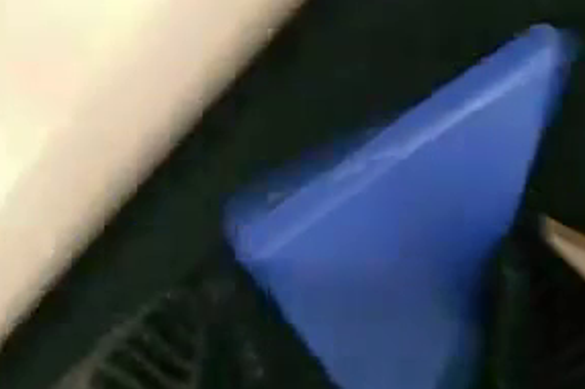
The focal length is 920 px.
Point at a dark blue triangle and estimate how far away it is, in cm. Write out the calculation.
Pixel: (399, 254)
Edge pixels: (261, 184), (492, 255)
Size in the image = √((492 − 261)² + (255 − 184)²) = 242 px
Actual size ≈ 3.0 cm
Depth = focal length × actual size ÷ size in the image = 920 × 3.0 ÷ 242 = 11.4 cm
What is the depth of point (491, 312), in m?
0.12
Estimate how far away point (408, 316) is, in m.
0.12
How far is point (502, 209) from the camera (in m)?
0.11
